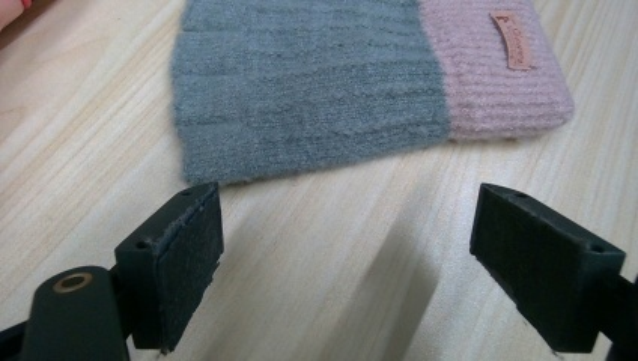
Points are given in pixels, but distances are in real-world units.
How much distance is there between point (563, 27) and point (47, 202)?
0.241 metres

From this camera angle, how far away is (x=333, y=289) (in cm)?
10.8

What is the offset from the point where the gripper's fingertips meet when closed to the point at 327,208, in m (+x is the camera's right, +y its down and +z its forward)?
(-0.007, 0.004, 0.005)

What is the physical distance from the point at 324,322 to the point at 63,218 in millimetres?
92

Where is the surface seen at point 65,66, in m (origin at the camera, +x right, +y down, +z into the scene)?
(-0.100, -0.045, 0.128)

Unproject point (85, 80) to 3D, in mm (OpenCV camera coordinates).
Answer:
(-91, -39, 127)

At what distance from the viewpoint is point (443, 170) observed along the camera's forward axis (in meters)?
0.128

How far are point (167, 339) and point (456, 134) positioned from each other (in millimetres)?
116

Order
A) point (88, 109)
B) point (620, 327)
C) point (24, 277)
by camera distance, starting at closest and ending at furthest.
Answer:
point (620, 327) → point (24, 277) → point (88, 109)

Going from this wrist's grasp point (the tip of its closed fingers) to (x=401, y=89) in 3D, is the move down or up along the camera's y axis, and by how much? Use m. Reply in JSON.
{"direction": "up", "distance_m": 0.041}

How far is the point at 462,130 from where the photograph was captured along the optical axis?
0.126m

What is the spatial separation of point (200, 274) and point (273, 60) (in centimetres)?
9.4

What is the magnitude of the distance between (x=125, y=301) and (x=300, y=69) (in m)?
0.103

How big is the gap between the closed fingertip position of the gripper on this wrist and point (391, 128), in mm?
34

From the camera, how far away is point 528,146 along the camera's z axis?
0.137 metres

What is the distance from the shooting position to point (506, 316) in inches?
4.33

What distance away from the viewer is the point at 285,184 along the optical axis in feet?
0.392

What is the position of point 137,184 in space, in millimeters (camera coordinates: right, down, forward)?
(-63, 2, 114)

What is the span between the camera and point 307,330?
0.102 metres

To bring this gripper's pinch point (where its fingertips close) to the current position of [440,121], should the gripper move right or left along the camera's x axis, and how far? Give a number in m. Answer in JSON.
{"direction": "right", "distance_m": 0.036}

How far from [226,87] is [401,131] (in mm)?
72

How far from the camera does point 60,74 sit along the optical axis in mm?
127

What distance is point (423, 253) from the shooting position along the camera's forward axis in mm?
115

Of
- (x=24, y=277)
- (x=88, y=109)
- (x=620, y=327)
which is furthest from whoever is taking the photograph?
(x=88, y=109)

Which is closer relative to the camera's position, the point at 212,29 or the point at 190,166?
the point at 190,166

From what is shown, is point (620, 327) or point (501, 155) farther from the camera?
point (501, 155)

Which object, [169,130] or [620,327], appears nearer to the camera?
[620,327]
